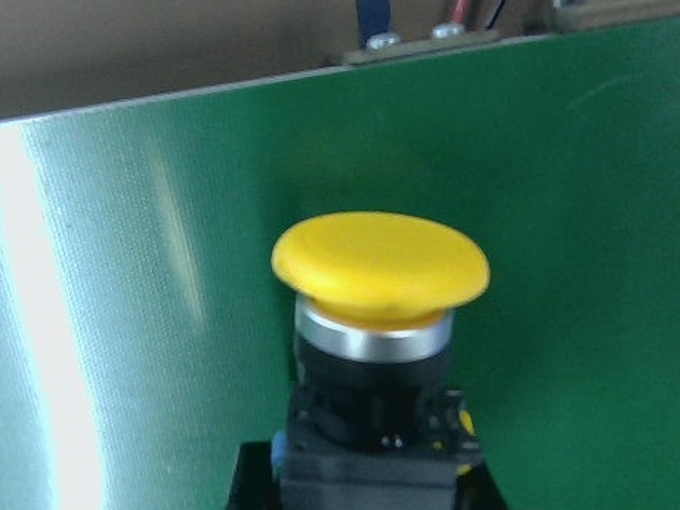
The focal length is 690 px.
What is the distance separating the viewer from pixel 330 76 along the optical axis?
14.9 centimetres

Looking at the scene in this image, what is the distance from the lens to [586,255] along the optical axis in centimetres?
16.5

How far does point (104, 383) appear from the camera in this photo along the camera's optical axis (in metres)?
0.17

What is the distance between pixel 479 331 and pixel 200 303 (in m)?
0.07

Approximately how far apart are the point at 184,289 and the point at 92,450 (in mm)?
51

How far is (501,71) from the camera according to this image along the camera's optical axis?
151mm

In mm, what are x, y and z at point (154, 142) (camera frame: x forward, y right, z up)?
(152, -42, 25)

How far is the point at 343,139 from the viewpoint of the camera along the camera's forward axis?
0.15m

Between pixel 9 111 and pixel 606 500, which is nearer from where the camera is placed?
pixel 606 500

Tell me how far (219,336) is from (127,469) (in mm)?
44

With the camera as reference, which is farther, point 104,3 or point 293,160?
point 104,3

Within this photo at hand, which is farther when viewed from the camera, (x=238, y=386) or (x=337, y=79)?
(x=238, y=386)

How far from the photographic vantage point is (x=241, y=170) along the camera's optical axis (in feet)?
0.51

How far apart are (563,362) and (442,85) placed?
0.07 m

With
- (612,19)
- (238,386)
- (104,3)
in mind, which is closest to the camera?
(612,19)

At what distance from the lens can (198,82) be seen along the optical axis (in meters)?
0.22

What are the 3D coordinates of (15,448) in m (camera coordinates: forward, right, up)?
(0.173, -0.083, -0.050)

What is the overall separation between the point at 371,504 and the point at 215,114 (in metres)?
0.09

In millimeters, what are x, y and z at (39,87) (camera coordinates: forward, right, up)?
(215, -97, 54)

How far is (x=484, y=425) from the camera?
0.18 m

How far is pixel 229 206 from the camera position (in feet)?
0.52

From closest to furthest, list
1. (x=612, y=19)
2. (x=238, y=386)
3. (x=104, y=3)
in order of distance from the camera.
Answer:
1. (x=612, y=19)
2. (x=238, y=386)
3. (x=104, y=3)

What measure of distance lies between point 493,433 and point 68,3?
177 millimetres
